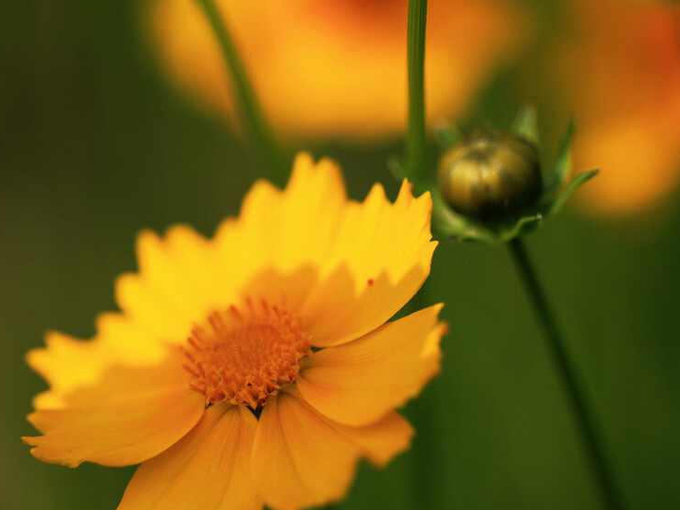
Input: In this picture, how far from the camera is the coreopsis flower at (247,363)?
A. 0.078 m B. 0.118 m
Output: B
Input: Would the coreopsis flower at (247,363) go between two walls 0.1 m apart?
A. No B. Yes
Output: B
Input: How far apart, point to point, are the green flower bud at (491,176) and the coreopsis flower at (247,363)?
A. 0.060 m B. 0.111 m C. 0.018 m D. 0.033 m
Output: D
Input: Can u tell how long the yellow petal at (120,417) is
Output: 0.019 m
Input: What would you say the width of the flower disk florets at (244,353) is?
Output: 0.013 m
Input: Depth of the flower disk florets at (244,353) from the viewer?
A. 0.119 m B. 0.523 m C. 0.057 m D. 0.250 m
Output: A
